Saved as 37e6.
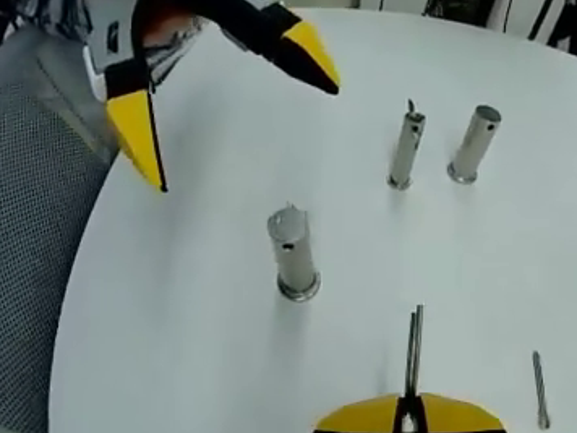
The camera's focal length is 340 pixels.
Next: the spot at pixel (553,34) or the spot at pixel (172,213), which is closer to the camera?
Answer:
spot at pixel (172,213)
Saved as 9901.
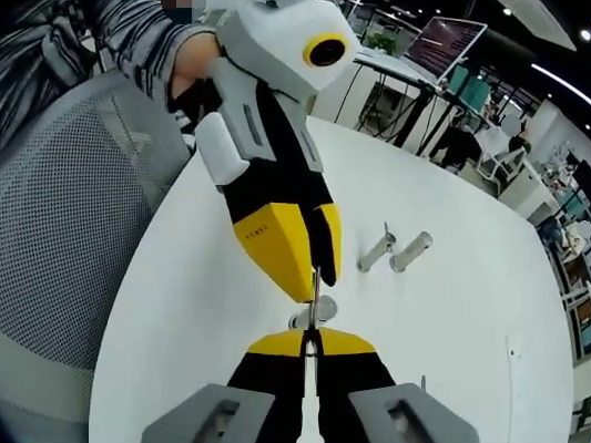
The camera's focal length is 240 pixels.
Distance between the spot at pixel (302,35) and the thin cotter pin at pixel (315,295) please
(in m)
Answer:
0.135
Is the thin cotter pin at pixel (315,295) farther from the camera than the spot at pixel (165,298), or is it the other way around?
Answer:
spot at pixel (165,298)
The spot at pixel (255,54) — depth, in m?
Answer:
0.100
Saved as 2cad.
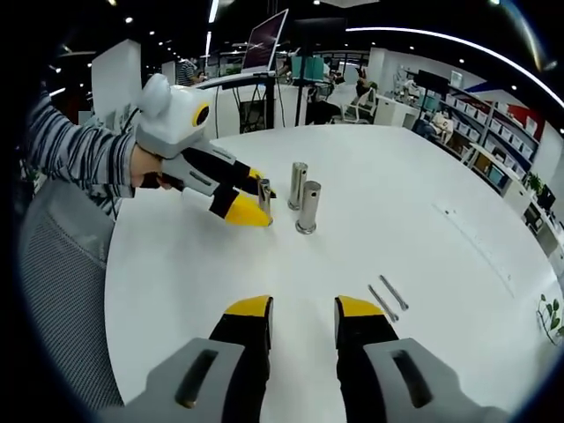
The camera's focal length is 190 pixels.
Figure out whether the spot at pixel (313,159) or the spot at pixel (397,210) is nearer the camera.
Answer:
spot at pixel (397,210)
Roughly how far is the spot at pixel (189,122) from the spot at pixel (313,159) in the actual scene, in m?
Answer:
0.282
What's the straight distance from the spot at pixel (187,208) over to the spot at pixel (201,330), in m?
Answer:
0.183
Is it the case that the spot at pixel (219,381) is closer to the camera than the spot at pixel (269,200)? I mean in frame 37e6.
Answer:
Yes
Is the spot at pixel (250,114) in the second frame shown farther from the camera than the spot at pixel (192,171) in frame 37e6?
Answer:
No
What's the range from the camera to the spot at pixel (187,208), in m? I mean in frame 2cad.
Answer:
0.252
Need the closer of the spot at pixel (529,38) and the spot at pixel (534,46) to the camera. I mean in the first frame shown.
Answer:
spot at pixel (534,46)
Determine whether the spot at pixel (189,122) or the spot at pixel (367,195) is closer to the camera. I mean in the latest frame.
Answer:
spot at pixel (189,122)
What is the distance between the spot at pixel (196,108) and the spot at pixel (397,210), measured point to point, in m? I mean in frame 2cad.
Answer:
0.315
